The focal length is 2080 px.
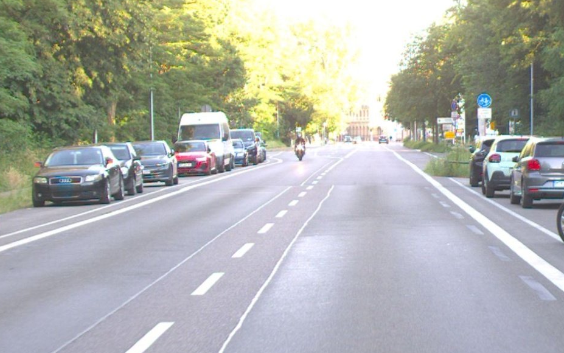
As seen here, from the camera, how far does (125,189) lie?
163ft

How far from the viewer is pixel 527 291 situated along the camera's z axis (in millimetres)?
19736

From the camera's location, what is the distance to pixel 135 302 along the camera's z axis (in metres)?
19.4

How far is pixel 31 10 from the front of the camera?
240 ft

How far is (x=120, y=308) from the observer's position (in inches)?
735

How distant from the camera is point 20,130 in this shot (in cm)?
7855

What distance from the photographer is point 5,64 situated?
77897mm

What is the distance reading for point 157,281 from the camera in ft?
72.5
